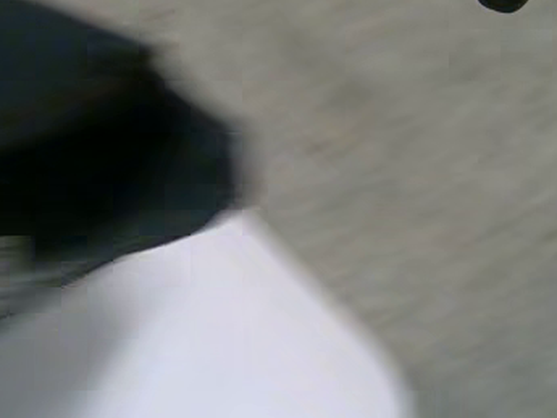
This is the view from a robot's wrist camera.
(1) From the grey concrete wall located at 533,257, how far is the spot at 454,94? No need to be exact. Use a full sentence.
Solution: The Euclidean distance from the grey concrete wall located at 533,257 to the spot at 454,94 measures 17 cm.
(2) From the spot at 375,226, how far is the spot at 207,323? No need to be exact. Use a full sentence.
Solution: The Euclidean distance from the spot at 375,226 to the spot at 207,323 measures 23 cm.
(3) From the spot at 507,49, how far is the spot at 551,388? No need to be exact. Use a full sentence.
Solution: The Euclidean distance from the spot at 507,49 to the spot at 551,388 measures 34 cm.
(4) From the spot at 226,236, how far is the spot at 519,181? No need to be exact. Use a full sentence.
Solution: The Euclidean distance from the spot at 226,236 to the spot at 519,181 measures 27 cm.
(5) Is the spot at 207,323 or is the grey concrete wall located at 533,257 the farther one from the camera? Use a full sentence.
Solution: Of the spot at 207,323 and the grey concrete wall located at 533,257, the more distant from the viewpoint is the grey concrete wall located at 533,257.
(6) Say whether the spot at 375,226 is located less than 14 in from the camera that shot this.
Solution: No
